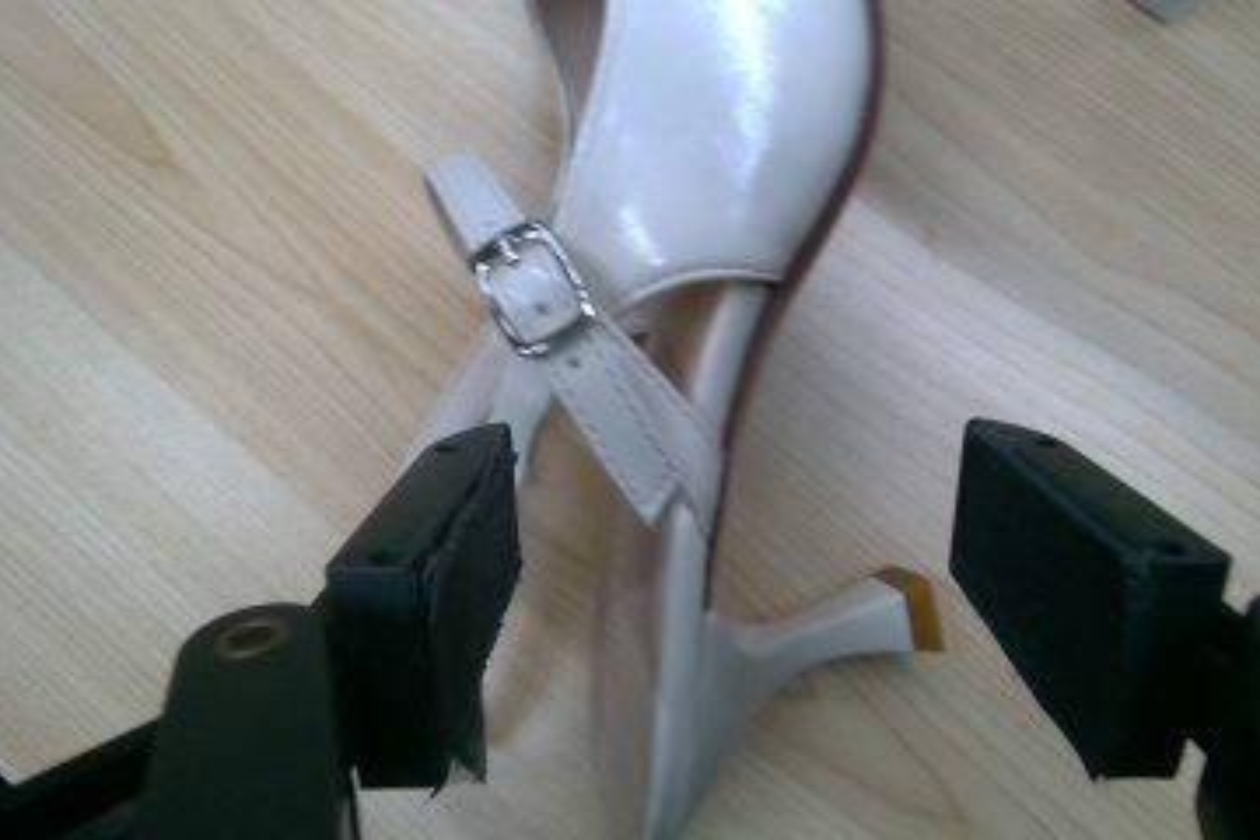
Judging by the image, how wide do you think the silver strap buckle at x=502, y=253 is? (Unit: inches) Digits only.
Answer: 0.5
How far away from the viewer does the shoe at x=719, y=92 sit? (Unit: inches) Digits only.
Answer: 4.5
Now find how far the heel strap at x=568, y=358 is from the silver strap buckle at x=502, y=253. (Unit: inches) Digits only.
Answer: 0.6
